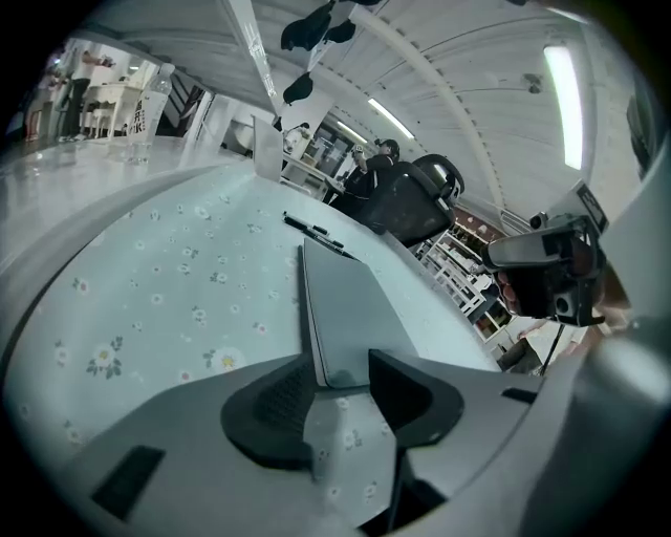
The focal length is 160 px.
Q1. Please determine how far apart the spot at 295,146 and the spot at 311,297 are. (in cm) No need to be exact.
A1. ~196 cm

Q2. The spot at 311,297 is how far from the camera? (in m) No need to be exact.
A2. 0.16 m from the camera.

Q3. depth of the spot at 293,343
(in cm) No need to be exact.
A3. It's about 12 cm away.

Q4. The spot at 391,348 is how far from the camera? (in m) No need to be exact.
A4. I'd estimate 0.17 m.

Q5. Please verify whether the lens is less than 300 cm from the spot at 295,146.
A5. Yes.

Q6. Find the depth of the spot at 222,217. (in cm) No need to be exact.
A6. Roughly 19 cm from the viewpoint.

